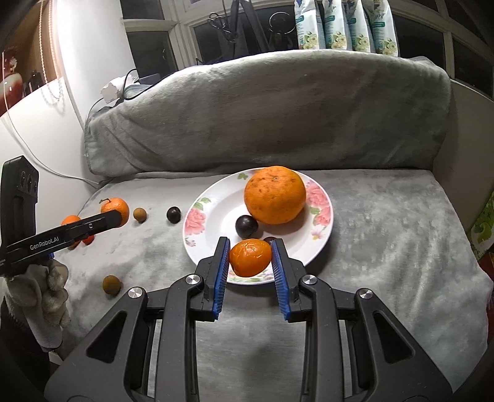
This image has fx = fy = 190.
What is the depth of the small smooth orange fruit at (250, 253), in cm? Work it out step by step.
True size ≈ 2.4 cm
Edges: (250, 238), (250, 277)
Apparent size = 277 − 238 = 39 px
Depth = focal length × true size / apparent size = 190 × 2.4 / 39 = 11.7 cm
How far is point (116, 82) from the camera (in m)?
0.304
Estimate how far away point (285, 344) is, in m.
0.125
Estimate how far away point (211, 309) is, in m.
0.064
